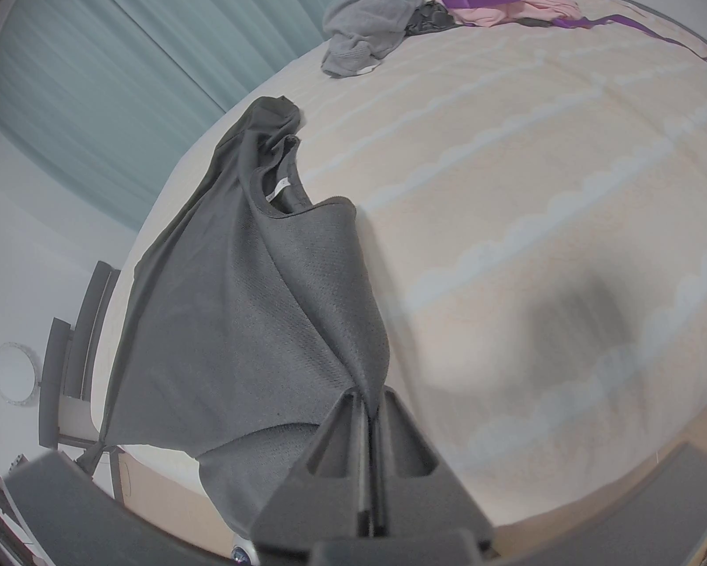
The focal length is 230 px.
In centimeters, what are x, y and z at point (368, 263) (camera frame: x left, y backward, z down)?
(-0.9, -13.4, -1.2)

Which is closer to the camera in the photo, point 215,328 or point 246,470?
point 246,470

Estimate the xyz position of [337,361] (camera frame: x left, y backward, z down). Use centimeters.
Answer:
(0.8, -10.6, 3.7)

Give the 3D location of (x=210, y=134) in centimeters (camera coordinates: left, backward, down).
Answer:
(65.6, -81.2, -66.0)

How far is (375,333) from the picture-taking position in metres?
0.101

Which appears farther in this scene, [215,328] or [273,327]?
[215,328]

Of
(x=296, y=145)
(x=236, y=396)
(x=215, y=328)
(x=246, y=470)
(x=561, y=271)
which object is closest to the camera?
(x=561, y=271)

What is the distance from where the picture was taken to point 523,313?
0.277ft

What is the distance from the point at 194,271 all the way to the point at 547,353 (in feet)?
0.996

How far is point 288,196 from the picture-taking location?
0.616ft

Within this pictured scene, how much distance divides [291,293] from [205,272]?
0.141m

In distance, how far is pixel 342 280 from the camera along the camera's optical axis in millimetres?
112

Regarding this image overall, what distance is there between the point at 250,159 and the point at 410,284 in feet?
0.839

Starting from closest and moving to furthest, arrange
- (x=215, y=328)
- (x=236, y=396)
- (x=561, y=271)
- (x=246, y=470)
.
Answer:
(x=561, y=271)
(x=246, y=470)
(x=236, y=396)
(x=215, y=328)

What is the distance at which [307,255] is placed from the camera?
0.126m

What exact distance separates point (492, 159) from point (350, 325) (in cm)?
13.2

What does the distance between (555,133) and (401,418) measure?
186mm

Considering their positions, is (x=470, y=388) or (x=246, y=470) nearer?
(x=470, y=388)

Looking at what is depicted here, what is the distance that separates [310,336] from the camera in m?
0.119

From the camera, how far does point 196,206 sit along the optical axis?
0.321 m

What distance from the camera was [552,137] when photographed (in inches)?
3.91

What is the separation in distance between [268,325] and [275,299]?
0.68 inches

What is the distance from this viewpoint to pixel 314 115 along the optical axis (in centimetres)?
26.8
